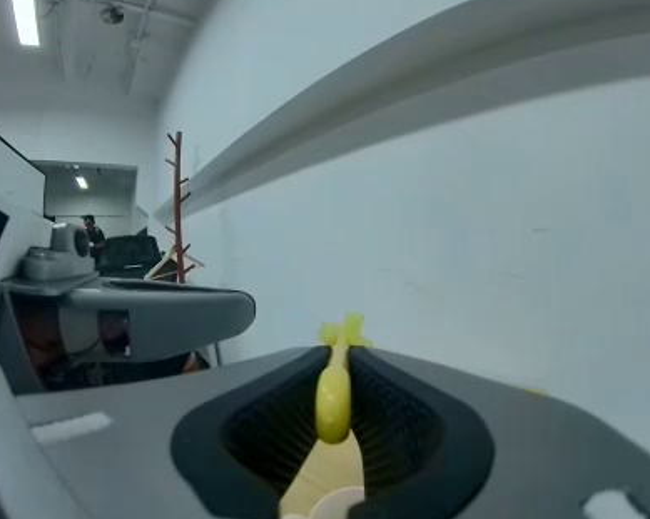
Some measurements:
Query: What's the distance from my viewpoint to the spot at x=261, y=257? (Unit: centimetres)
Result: 109.6
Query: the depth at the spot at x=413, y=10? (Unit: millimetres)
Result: 323
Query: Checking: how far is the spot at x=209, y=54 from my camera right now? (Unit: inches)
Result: 44.1
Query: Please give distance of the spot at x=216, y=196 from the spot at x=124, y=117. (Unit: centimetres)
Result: 262.2
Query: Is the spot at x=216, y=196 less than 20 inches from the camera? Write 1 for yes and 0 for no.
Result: 0
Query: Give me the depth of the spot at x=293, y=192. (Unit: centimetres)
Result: 88.8
